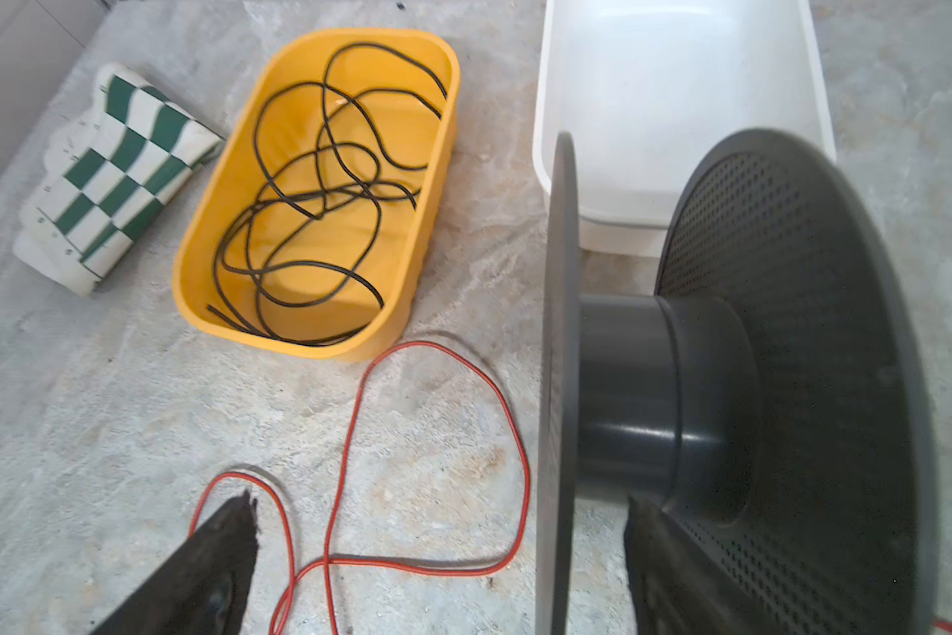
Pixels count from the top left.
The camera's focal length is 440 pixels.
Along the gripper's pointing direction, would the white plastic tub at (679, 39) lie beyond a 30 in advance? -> No
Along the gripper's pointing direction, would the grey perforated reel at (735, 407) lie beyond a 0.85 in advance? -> Yes
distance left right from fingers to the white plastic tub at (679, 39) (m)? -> right: 0.206
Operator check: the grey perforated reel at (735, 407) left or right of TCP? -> right
